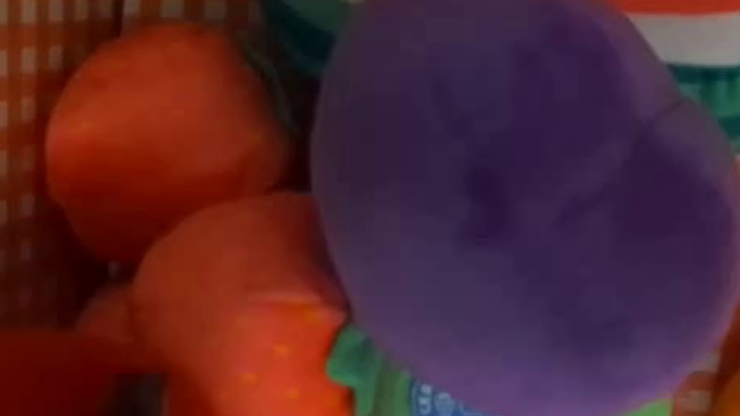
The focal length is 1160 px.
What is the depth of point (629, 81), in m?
0.178
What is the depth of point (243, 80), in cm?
23.8
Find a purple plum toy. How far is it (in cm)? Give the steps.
Pixel: (526, 177)
Endpoints: (352, 16), (679, 380)
Size in pixels = sqrt((679 - 352)^2 + (380 - 16)^2) = 489 px
Physical size: about 7.8 cm
Depth = focal length * physical size / size in pixels = 1160 * 7.8 / 489 = 18.5 cm
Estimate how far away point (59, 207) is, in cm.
25.4
